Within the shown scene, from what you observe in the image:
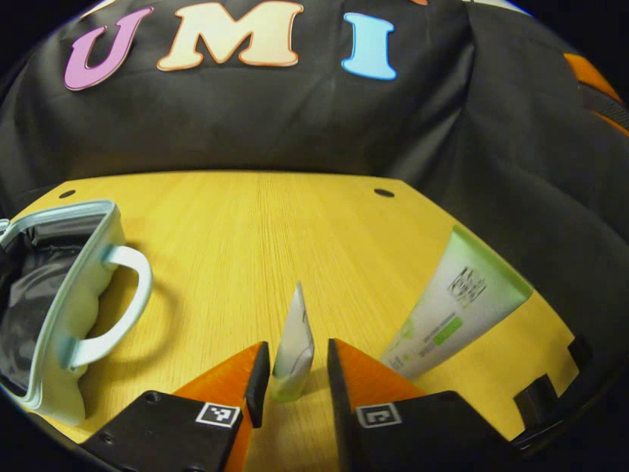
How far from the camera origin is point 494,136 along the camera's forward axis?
51.5cm

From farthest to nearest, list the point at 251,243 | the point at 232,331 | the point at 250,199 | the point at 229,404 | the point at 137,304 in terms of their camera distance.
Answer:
the point at 250,199, the point at 251,243, the point at 232,331, the point at 137,304, the point at 229,404

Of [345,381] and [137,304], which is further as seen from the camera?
[137,304]

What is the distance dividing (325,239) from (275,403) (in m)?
0.269

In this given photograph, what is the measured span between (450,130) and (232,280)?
0.798 m

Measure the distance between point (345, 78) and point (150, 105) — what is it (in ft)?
1.689

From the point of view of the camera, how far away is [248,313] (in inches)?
8.78

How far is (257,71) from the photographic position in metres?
0.453

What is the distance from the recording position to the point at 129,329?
0.408 ft

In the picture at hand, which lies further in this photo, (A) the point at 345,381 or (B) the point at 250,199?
(B) the point at 250,199

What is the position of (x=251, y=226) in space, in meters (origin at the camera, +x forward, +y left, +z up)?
(0.373, 0.098, 0.016)

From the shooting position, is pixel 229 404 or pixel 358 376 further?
pixel 358 376

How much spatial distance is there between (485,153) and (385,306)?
24.56 inches

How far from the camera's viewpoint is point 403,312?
0.817 feet

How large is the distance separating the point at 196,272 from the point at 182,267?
21 mm

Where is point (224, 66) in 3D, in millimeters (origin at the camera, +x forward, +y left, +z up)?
(423, 210, 471)

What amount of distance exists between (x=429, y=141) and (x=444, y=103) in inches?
6.33

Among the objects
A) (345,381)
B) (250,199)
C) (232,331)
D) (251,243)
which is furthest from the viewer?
(250,199)

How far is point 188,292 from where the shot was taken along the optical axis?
0.761 ft

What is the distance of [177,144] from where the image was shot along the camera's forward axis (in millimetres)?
523

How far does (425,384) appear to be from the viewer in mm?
164

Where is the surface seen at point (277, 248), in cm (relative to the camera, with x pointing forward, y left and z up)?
(32.9, 5.0, -2.0)

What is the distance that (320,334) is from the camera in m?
0.213
